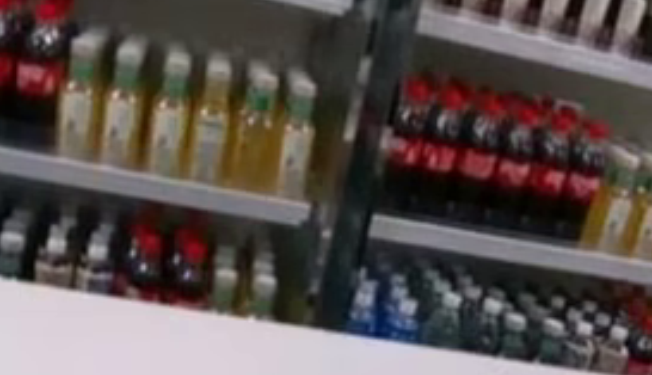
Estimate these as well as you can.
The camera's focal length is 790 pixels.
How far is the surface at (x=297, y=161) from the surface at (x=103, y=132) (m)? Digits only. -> 0.32
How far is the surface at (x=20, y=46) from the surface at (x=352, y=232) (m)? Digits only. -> 0.60
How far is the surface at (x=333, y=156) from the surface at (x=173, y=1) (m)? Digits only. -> 0.50
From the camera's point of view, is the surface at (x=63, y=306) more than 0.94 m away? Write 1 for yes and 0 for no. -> 0
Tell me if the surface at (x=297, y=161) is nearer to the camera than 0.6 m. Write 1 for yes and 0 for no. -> 0
